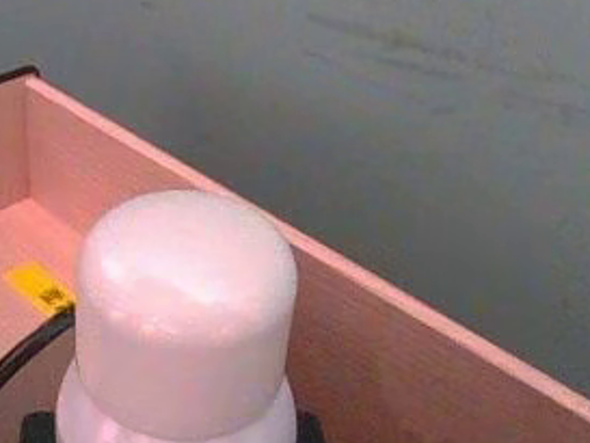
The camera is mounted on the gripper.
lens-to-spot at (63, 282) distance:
0.295 m.
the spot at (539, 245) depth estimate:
0.310 m.
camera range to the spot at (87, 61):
0.385 m.
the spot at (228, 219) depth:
0.129 m.
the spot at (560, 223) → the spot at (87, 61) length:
0.213 m.
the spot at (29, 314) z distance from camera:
0.279 m.
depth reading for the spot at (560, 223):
0.302 m.
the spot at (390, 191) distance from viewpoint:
0.331 m.
